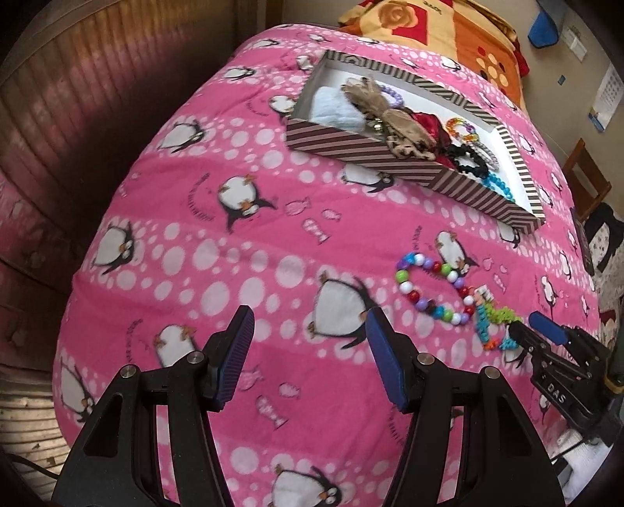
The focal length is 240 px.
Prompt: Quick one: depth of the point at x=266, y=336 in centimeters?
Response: Approximately 14.6 cm

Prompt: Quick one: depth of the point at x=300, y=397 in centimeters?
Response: Approximately 13.3 cm

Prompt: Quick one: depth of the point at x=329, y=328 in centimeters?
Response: Approximately 15.3 cm

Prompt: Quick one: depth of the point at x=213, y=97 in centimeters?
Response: Approximately 22.7 cm

